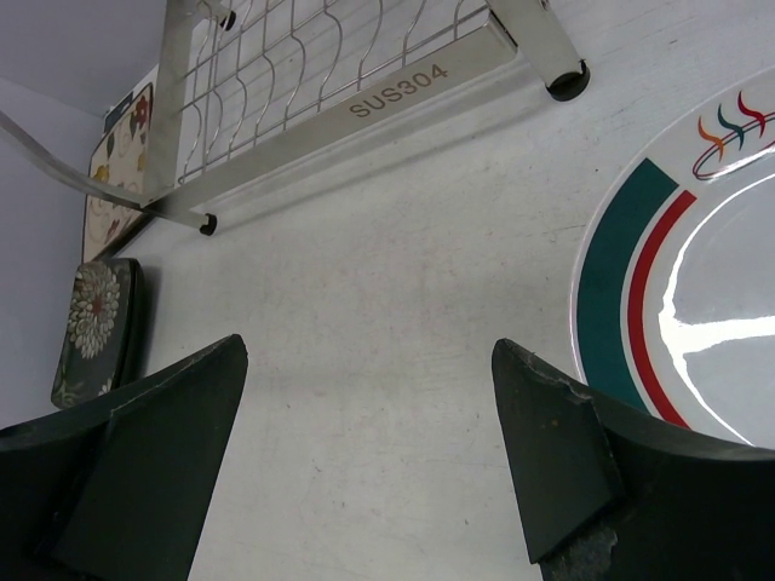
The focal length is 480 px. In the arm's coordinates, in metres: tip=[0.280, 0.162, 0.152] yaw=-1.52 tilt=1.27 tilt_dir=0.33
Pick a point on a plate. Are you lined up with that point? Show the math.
Plate: pixel (673, 293)
Spot straight below the gripper: (545, 383)
Error right in the picture ≈ 0.067 m
Error up in the picture ≈ 0.036 m
Picture right, in the arm's axes = (cos(yaw), sin(yaw)) = (cos(-1.52), sin(-1.52)) = (0.051, -0.999)
Picture up, in the arm's axes = (-sin(yaw), cos(yaw)) = (0.999, 0.051)
Move = error right * picture right + error up * picture up = 0.067 * (0.051, -0.999) + 0.036 * (0.999, 0.051) = (0.039, -0.065) m
New position = tip + move = (0.280, 0.162) + (0.039, -0.065) = (0.319, 0.097) m
Length of the move = sqrt(0.039^2 + (-0.065)^2) = 0.076 m
Lined up (within 0.02 m)? 0.076 >= 0.02, so no
